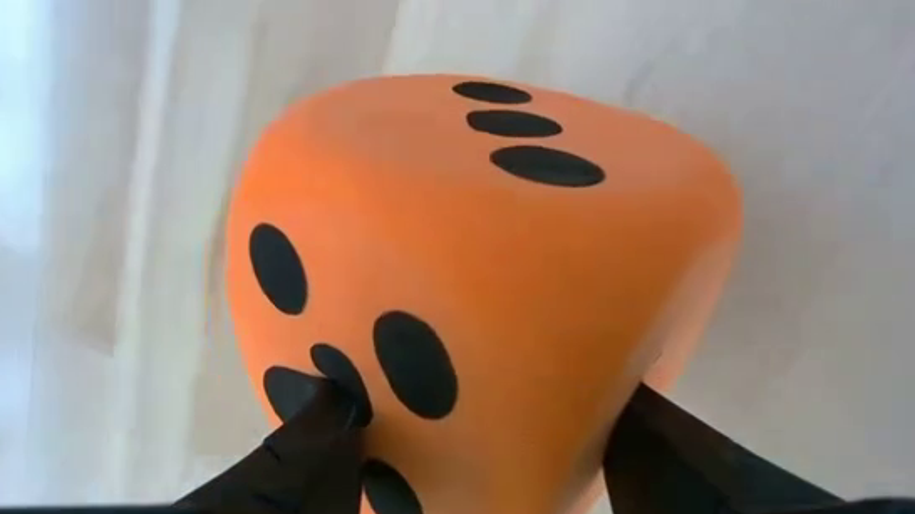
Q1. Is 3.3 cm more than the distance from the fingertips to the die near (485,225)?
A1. no

